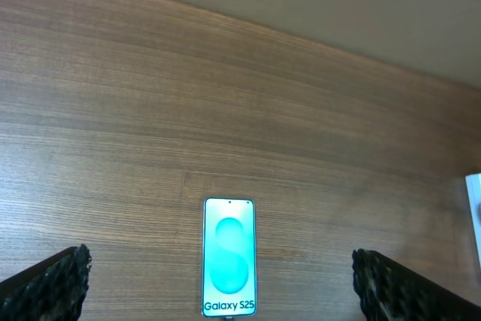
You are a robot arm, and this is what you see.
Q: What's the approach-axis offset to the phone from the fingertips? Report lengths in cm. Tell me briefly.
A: 21.1 centimetres from the fingertips.
